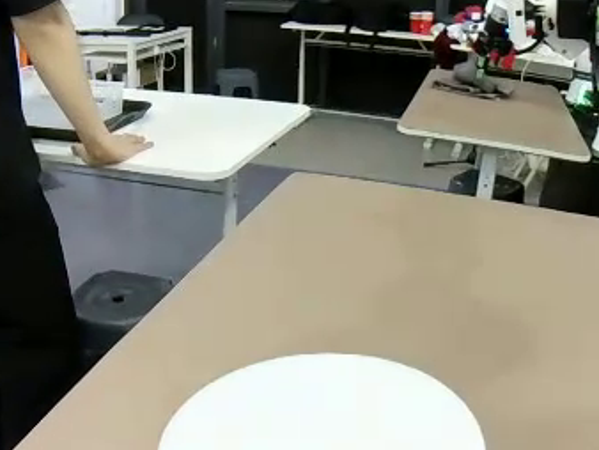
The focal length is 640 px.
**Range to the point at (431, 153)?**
It's about 435.1 centimetres away.

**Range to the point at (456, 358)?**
It's about 64.1 centimetres away.

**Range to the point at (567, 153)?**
It's about 179.2 centimetres away.

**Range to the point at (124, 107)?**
It's about 151.6 centimetres away.

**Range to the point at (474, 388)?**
It's about 59.4 centimetres away.

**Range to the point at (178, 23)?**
It's about 560.6 centimetres away.

